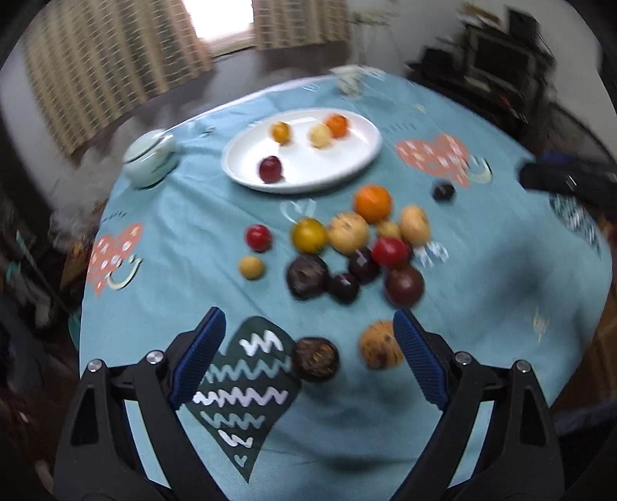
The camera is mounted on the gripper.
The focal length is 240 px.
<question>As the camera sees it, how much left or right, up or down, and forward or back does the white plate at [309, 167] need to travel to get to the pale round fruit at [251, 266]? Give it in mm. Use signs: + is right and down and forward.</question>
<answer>[-60, +137, -102]</answer>
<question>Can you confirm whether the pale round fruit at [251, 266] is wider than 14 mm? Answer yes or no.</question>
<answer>yes</answer>
